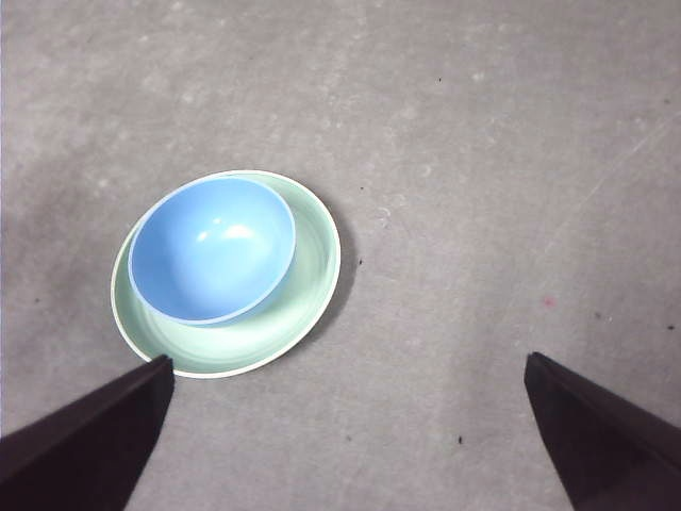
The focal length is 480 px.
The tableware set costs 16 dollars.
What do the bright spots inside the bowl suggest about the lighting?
Light from above is reflecting off its glossy inner surface.
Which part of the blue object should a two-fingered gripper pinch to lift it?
its rim
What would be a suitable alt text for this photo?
A blue bowl rests tilted on a pale green plate on a grey surface, with dark gripper fingers at the lower corners.
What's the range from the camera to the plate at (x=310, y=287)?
The camera is 42.3 centimeters from the plate at (x=310, y=287).
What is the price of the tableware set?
16 dollars
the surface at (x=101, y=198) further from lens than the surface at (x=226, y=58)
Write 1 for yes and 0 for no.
0
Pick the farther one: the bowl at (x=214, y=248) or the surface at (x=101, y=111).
The surface at (x=101, y=111) is the farther one.
